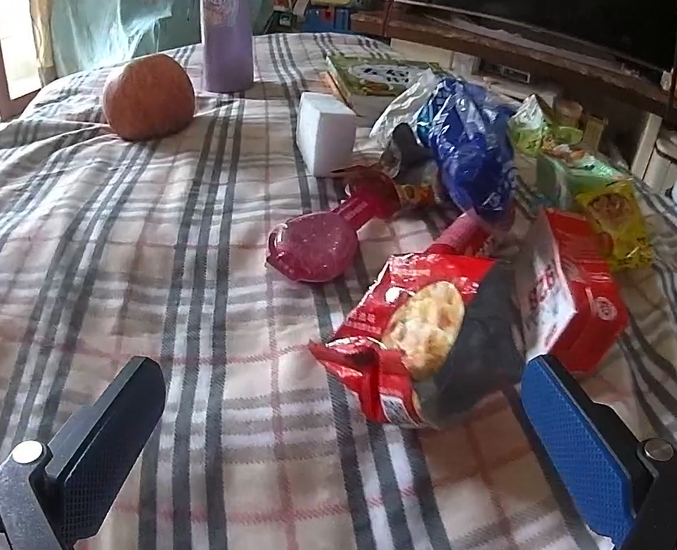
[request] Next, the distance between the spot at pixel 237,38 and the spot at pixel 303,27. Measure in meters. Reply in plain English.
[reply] The actual distance between the spot at pixel 237,38 and the spot at pixel 303,27 is close to 1.331 m.
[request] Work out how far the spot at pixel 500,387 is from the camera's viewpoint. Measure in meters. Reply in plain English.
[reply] The distance from the camera to the spot at pixel 500,387 is 0.143 m.
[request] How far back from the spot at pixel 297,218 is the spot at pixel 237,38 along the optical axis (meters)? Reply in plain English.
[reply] The extra depth of the spot at pixel 237,38 over the spot at pixel 297,218 is 0.192 m.
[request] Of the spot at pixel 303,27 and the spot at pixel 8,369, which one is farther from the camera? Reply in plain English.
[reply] Of the spot at pixel 8,369 and the spot at pixel 303,27, the camera is farther from the spot at pixel 303,27.
